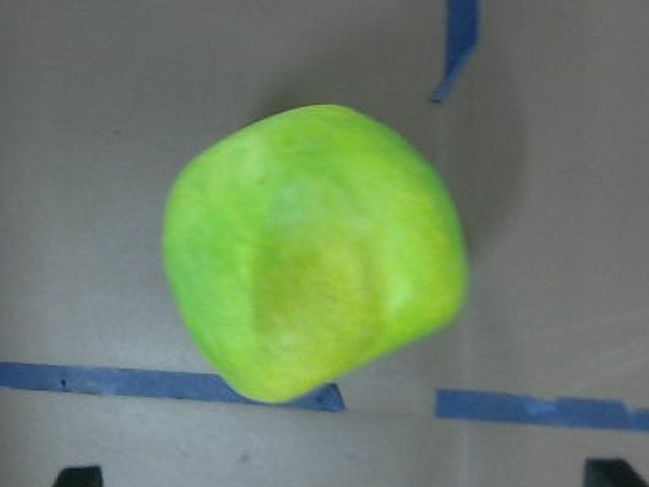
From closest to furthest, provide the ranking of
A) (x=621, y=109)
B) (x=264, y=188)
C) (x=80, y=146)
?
(x=264, y=188) → (x=621, y=109) → (x=80, y=146)

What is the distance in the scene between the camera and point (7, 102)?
267 millimetres

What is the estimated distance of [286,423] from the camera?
274 millimetres

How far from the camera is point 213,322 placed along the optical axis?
0.21 m

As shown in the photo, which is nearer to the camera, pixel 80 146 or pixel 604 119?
pixel 604 119

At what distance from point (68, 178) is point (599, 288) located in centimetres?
18.0

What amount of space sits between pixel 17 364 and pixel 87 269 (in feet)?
0.15

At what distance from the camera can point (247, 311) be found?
204 mm

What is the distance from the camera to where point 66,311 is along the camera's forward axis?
277 millimetres

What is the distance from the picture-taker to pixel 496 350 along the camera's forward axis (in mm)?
261

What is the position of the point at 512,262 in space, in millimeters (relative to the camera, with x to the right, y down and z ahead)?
(60, 6, 255)

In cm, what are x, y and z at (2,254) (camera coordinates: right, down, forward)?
(-11.5, 0.4, 27.7)

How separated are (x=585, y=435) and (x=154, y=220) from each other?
0.16 m

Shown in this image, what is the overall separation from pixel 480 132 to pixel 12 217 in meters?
0.16

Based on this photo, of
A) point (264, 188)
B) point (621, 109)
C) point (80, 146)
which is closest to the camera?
point (264, 188)

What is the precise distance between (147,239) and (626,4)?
170 mm

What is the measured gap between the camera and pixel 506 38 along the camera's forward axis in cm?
24.4

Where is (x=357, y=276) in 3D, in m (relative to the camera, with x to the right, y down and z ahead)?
(0.008, 0.008, 0.201)

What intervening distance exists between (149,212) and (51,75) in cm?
5.8

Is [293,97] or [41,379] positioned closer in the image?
[293,97]

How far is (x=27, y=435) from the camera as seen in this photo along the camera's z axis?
0.943ft

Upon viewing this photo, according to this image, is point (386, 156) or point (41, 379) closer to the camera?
point (386, 156)

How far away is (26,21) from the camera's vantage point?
26.1cm
